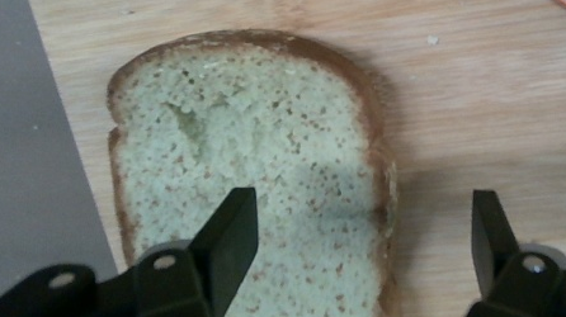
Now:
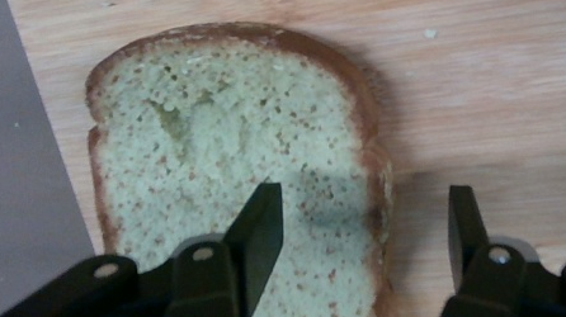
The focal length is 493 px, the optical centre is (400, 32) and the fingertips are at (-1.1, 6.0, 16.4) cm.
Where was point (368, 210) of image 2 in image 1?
[373, 206]
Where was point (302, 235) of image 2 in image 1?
[311, 230]
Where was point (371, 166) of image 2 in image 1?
[377, 165]
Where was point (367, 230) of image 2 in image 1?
[373, 225]
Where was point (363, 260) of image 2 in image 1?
[369, 254]
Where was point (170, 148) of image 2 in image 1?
[187, 149]
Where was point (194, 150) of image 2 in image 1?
[209, 150]
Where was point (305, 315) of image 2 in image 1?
[313, 307]
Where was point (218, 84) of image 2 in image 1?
[233, 87]
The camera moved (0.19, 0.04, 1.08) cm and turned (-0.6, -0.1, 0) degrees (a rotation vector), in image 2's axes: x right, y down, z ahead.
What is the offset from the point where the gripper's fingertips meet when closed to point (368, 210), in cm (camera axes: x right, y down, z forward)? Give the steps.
In image 1: (373, 206)
Lens distortion: small
With the camera's turn undone = (373, 206) rotated by (0.6, 0.1, 0) degrees = (374, 200)
Parallax in y = 200 - 210 = -10 px
Pixels from centre = 200 - 32 = 168 px
Depth = (focal length · move down - pixels from centre · move ahead) / parallax = (493 · 0.04 - 168 · 1.08) / (-10) = (19.72 - 181.44) / (-10) = -161.72 / (-10) = 16.2 cm
Right of the camera = (x - centre x) · depth / focal length = (368 - 400) · 16.2 / 493 = -1.1 cm
Down from the camera = (y - centre y) · depth / focal length = (210 - 32) · 16.2 / 493 = 5.8 cm
From the fingertips = (right, down, depth) - fingertips = (-1.1, 5.8, 16.2) - (-1.1, 6.0, 16.4) = (0.0, -0.2, -0.2) cm
Between the fingers? yes
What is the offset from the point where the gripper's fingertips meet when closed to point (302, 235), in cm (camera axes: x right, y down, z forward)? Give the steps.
In image 1: (311, 230)
Lens distortion: small
With the camera's turn undone = (311, 230) rotated by (0.6, 0.1, 0) degrees = (312, 224)
Parallax in y = 224 - 235 = -11 px
Pixels from centre = 224 - 32 = 192 px
Depth = (focal length · move down - pixels from centre · move ahead) / parallax = (493 · 0.04 - 192 · 1.08) / (-11) = (19.72 - 207.36) / (-11) = -187.64 / (-11) = 17.1 cm
Right of the camera = (x - centre x) · depth / focal length = (302 - 400) · 17.1 / 493 = -3.4 cm
Down from the camera = (y - centre y) · depth / focal length = (235 - 32) · 17.1 / 493 = 7.0 cm
From the fingertips = (right, down, depth) - fingertips = (-3.4, 7.0, 17.1) - (-1.1, 6.0, 16.4) = (-2.3, 1.0, 0.7) cm
Between the fingers? maybe
